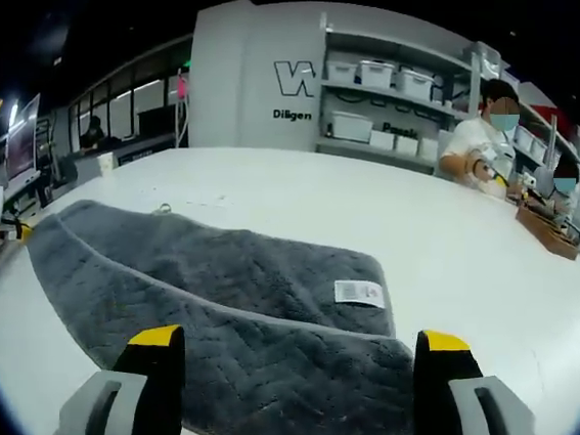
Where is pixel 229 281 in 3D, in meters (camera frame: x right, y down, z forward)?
(-0.059, 0.062, 0.200)

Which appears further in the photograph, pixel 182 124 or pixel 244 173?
pixel 182 124

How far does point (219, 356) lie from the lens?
0.399 feet

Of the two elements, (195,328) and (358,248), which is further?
(358,248)

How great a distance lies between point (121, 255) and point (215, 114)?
258.8cm

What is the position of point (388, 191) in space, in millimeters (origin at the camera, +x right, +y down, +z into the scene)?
(244, -67, 501)

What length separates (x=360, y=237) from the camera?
0.29 metres

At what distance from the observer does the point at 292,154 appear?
85.1 cm

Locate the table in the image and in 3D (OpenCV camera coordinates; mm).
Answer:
(445, 245), at (256, 40, 289)

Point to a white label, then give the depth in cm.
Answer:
[360,292], 19.3 cm

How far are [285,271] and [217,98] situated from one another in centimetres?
267.7

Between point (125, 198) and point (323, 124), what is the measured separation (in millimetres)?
2293

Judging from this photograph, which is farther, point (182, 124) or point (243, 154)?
point (182, 124)

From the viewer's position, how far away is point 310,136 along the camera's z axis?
7.955ft

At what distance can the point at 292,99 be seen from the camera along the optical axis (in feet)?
7.51

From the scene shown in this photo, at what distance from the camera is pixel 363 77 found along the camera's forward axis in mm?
1524

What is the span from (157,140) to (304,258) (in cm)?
275.9

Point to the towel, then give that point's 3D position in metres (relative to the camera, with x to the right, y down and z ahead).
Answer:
[220, 316], at (-0.057, 0.079, 0.156)

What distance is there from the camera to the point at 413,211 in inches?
16.02

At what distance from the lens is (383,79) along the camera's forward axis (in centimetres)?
147.4

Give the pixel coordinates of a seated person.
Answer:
[479, 147]
